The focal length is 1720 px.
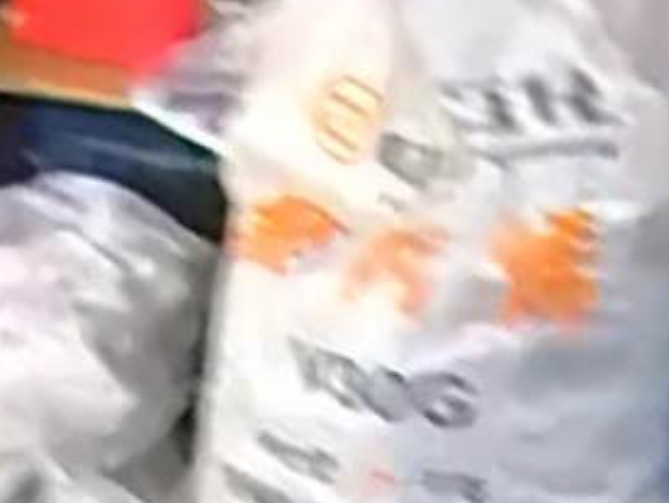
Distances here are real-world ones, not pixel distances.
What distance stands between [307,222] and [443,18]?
0.572ft

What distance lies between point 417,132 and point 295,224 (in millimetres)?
111

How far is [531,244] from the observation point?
1119 mm

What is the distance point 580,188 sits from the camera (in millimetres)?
1155

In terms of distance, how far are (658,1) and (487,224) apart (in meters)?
0.247

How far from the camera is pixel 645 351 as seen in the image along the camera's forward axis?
1.145 metres

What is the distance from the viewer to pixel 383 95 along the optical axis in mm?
1268

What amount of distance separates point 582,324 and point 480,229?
0.092 m

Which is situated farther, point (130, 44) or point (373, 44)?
point (130, 44)

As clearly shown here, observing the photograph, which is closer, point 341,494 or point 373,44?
point 341,494

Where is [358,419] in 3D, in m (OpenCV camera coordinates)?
(0.016, 0.111, 1.137)

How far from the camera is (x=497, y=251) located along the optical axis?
112.4cm

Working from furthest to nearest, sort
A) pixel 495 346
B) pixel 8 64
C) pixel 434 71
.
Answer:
pixel 8 64 > pixel 434 71 > pixel 495 346

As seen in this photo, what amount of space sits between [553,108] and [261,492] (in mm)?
339

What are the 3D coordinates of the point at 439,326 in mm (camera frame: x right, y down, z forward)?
(66, 47, 1080)

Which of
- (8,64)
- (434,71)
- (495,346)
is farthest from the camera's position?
(8,64)

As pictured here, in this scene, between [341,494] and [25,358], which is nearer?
[341,494]

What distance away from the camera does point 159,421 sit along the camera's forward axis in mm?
1545

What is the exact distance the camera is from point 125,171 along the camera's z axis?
1.776 metres

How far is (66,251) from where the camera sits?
1.620 m

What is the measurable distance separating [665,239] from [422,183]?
17.9cm

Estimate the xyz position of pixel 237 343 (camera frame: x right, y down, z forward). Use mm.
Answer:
(-70, 67, 1250)

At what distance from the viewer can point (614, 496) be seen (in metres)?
1.162
